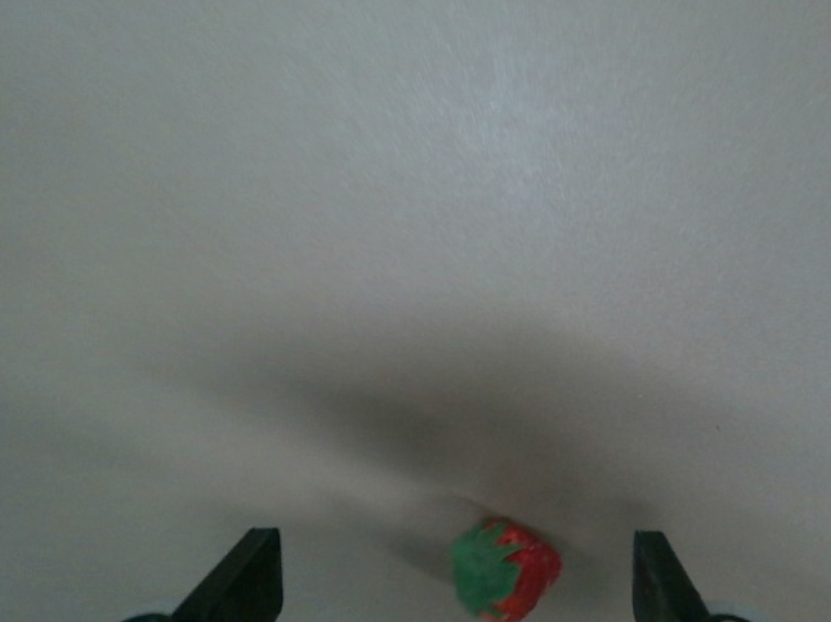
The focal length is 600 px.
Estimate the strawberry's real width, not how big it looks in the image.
32 mm
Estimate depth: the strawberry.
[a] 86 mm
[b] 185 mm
[b] 185 mm
